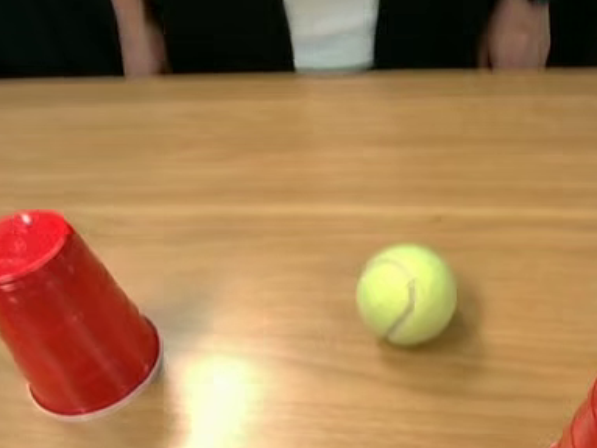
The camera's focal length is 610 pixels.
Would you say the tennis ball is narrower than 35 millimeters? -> no
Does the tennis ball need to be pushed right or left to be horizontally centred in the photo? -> left
